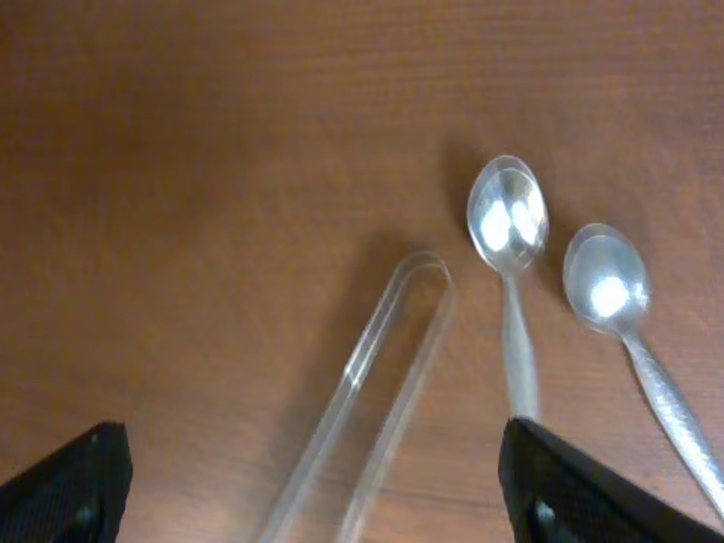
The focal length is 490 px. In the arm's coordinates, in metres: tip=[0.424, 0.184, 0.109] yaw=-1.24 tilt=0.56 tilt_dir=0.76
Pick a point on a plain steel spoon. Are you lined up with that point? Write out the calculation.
Plain steel spoon: pixel (607, 279)
Where the gripper would land: (386, 363)
Error right in the picture: about 0.080 m
Error up in the picture: about 0.036 m
Picture right, in the arm's axes = (cos(yaw), sin(yaw)) = (cos(-1.24), sin(-1.24)) = (0.325, -0.946)
Picture up, in the arm's axes = (-sin(yaw), cos(yaw)) = (0.946, 0.325)
Move = error right * picture right + error up * picture up = 0.080 * (0.325, -0.946) + 0.036 * (0.946, 0.325) = (0.060, -0.064) m
New position = tip + move = (0.424, 0.184) + (0.060, -0.064) = (0.484, 0.120) m
Length of the move = sqrt(0.060^2 + (-0.064)^2) = 0.088 m
Lined up (within 0.02 m)? 0.088 >= 0.02, so no
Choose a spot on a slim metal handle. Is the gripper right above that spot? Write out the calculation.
Slim metal handle: pixel (670, 408)
Where the gripper would land: (386, 363)
Error right in the picture: about 0.108 m
Error up in the picture: about -0.013 m
Picture right, in the arm's axes = (cos(yaw), sin(yaw)) = (cos(-1.24), sin(-1.24)) = (0.325, -0.946)
Picture up, in the arm's axes = (-sin(yaw), cos(yaw)) = (0.946, 0.325)
Move = error right * picture right + error up * picture up = 0.108 * (0.325, -0.946) + (-0.013) * (0.946, 0.325) = (0.023, -0.106) m
New position = tip + move = (0.424, 0.184) + (0.023, -0.106) = (0.447, 0.078) m
Length of the move = sqrt(0.023^2 + (-0.106)^2) = 0.108 m
Lined up (within 0.02 m)? 0.108 >= 0.02, so no
